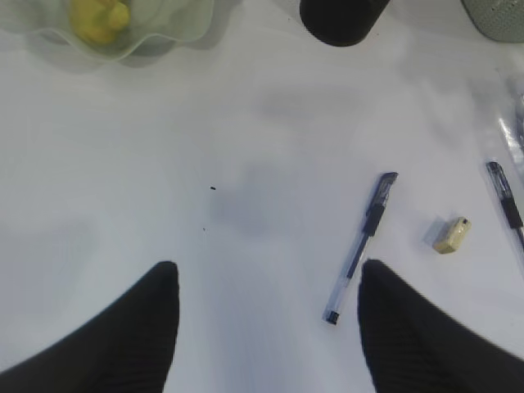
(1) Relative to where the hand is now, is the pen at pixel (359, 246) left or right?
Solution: right
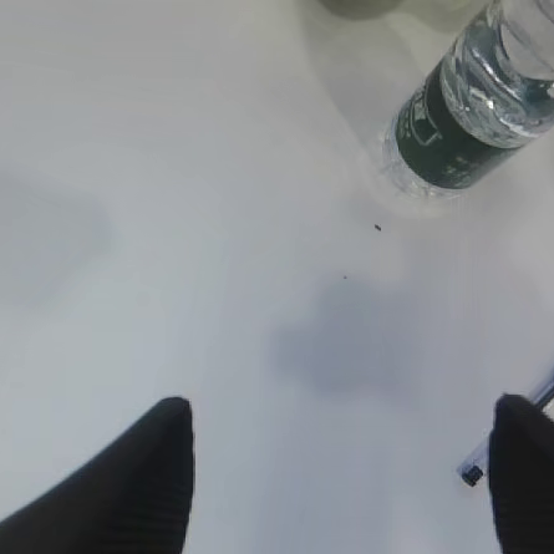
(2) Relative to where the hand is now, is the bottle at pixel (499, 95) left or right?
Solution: right
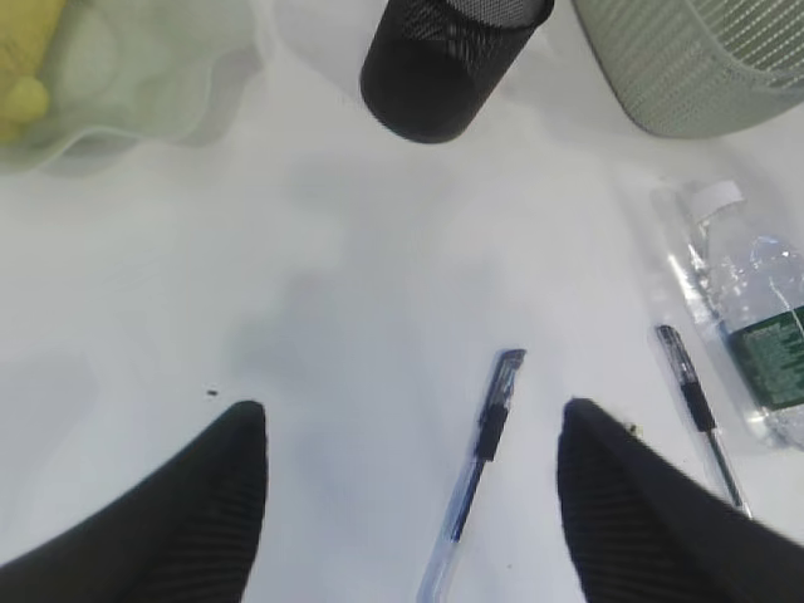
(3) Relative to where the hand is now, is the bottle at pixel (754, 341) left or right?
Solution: right
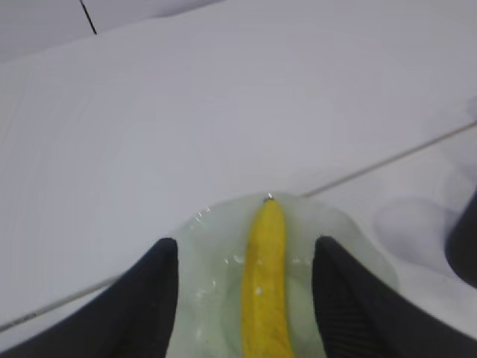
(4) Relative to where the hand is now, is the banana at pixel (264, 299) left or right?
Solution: right
